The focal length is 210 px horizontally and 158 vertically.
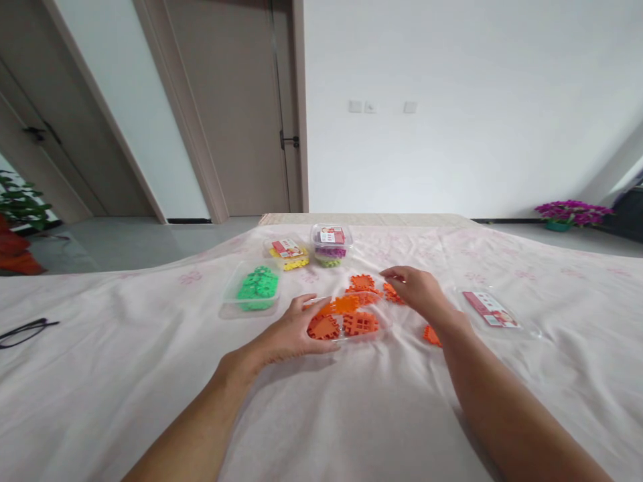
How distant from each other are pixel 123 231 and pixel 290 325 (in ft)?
8.321

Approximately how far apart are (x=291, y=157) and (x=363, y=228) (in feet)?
4.764

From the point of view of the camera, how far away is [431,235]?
2.615 feet

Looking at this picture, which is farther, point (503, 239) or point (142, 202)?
point (142, 202)

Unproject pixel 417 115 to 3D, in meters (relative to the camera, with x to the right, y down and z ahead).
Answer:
(0.708, -1.225, 1.473)

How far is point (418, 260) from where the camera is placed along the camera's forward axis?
62.5cm

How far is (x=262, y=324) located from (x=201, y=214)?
75.64 inches

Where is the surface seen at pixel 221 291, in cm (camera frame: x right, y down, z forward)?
(-22.6, 15.3, 49.1)

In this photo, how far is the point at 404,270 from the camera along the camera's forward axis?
14.21 inches

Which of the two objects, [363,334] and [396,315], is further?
[396,315]

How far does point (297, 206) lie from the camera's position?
2278 mm

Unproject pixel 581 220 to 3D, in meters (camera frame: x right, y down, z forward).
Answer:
(2.483, -0.255, 1.859)

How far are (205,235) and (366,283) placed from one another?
192.5 centimetres

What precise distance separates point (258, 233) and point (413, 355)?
661 mm

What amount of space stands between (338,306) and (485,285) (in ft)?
1.301

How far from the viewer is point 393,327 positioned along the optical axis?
390 mm

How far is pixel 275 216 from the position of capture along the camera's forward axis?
987 millimetres

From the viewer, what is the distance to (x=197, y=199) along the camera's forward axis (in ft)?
6.370

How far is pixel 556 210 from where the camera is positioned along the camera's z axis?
1.905 metres

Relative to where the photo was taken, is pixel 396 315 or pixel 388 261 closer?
pixel 396 315

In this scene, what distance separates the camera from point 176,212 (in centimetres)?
199.5

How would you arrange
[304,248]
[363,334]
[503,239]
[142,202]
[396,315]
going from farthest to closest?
[142,202] → [503,239] → [304,248] → [396,315] → [363,334]

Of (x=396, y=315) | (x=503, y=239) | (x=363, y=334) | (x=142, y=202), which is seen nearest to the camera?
(x=363, y=334)
